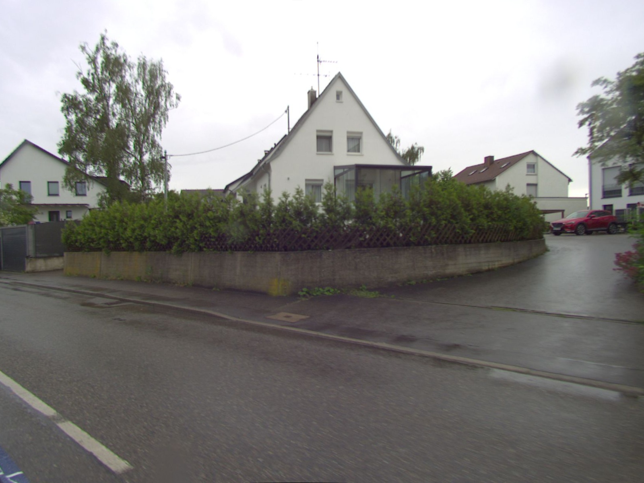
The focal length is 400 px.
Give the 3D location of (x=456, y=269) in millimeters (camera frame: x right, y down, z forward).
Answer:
(3731, 772, 11414)

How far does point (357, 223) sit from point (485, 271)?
4.35 metres

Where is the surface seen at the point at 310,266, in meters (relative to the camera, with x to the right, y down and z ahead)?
(-0.29, 0.59, 9.78)

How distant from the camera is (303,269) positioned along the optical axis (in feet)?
32.1

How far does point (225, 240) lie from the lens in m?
11.1

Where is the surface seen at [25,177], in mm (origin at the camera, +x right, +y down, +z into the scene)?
(-27352, -5710, 35627)

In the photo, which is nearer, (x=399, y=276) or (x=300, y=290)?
(x=300, y=290)

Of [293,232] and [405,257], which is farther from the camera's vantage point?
[405,257]

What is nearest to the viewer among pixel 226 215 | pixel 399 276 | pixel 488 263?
pixel 399 276

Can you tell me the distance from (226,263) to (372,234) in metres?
4.00

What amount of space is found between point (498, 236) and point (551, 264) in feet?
7.34

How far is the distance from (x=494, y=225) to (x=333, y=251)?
5.73 metres

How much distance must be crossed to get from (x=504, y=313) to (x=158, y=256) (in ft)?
33.9

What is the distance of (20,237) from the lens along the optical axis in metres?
22.3

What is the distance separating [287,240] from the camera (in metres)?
10.1

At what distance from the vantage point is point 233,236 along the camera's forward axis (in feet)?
34.0

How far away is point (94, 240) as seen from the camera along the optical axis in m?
15.5

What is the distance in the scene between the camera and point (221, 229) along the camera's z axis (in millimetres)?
10862

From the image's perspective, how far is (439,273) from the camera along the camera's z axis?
11.1m

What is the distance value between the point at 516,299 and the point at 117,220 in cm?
1344

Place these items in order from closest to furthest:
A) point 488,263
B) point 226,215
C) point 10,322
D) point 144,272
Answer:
1. point 10,322
2. point 226,215
3. point 488,263
4. point 144,272

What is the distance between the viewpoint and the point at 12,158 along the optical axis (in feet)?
115

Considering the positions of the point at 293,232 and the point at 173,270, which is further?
the point at 173,270
